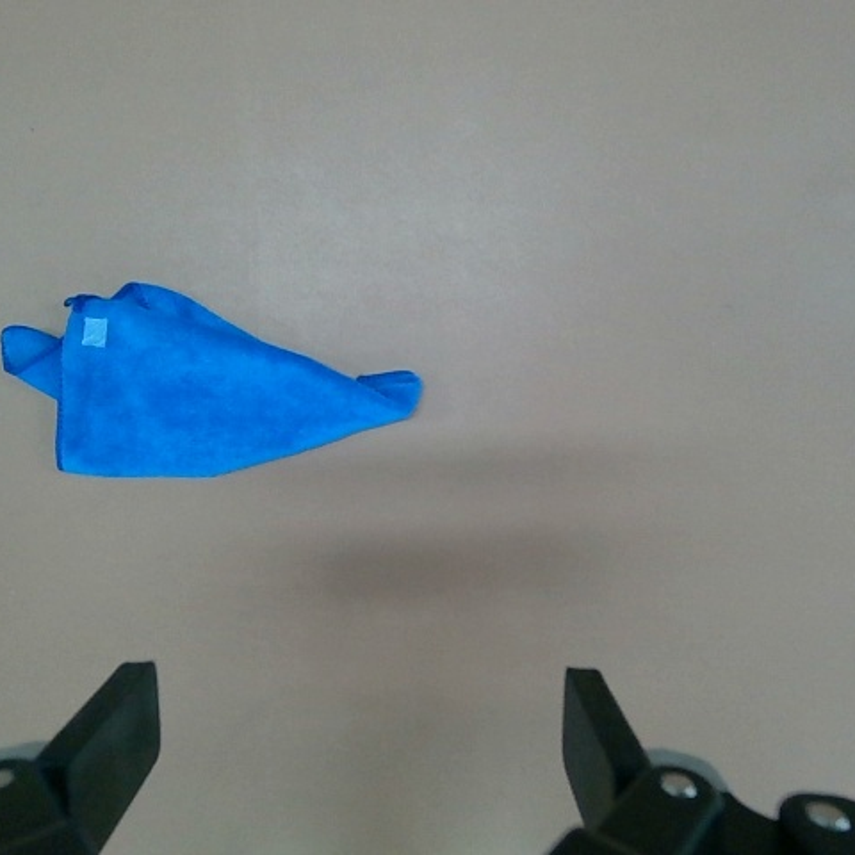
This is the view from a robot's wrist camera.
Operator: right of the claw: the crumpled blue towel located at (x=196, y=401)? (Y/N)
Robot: N
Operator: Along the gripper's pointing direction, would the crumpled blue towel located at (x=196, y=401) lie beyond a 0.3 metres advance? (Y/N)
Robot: Y
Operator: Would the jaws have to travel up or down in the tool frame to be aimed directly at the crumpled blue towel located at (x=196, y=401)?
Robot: up
